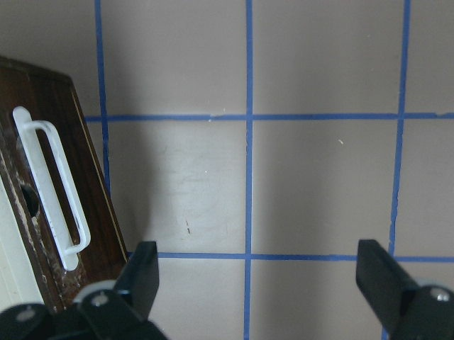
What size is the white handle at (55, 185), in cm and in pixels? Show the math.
Actual size ≈ 16.2 cm
Endpoints: (34, 120), (77, 252)
Size in pixels = √((77 − 34)² + (252 − 120)²) = 139 px
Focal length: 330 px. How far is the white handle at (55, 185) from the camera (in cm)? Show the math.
Distance from the camera = focal length × actual size ÷ size in pixels = 330 × 16.2 ÷ 139 = 38.5 cm
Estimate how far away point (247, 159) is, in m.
0.54
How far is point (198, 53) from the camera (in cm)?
51.5
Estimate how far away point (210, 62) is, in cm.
51.7
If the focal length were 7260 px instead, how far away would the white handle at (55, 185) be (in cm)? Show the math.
Distance from the camera = focal length × actual size ÷ size in pixels = 7260 × 16.2 ÷ 139 = 846.1 cm
